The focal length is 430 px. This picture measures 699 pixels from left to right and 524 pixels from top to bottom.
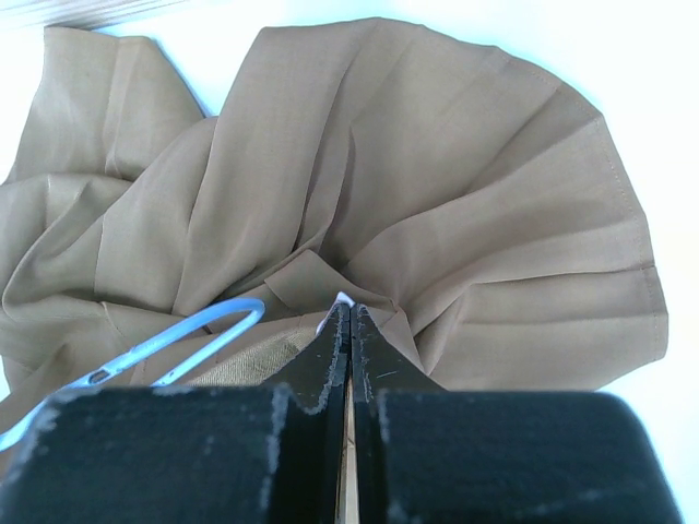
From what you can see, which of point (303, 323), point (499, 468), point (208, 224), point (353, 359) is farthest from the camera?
point (208, 224)

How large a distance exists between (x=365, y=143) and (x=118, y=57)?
0.608ft

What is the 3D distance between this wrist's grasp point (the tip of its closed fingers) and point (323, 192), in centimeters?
10.9

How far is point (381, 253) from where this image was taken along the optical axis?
0.800 ft

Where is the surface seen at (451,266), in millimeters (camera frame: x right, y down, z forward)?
(55, 1, 243)

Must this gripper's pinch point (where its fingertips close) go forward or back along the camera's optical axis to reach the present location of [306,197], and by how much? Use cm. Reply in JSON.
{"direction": "forward", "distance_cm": 8.7}

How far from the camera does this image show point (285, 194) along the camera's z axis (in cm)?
23.0

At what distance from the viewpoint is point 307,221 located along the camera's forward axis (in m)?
0.241

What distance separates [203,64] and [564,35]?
0.727ft

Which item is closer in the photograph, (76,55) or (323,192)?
(323,192)

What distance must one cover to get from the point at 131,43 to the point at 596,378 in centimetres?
35.7

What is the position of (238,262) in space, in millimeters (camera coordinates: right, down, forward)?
(-65, -1, 240)

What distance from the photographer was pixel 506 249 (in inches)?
9.19

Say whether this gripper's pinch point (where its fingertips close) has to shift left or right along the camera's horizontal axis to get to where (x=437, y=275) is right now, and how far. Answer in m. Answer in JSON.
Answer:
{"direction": "right", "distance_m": 0.049}

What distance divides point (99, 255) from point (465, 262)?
0.718 feet

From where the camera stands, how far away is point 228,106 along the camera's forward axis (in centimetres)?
22.8

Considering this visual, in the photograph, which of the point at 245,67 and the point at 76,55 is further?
the point at 76,55

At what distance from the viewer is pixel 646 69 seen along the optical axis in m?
0.220

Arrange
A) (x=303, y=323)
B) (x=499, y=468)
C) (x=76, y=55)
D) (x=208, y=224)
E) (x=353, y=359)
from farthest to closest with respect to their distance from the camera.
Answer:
(x=76, y=55) → (x=208, y=224) → (x=303, y=323) → (x=353, y=359) → (x=499, y=468)

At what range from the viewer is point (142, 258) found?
0.822 ft

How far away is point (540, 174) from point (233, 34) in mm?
212

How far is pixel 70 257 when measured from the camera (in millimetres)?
261

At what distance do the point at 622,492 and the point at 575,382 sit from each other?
23.0 cm

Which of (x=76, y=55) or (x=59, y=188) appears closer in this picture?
(x=59, y=188)

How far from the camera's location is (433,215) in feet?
0.769

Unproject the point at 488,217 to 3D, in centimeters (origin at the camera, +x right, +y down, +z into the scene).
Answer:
(7.5, -2.6, 23.7)

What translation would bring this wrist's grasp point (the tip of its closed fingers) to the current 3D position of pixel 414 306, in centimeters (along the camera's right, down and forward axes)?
(3.6, 0.7, 9.7)
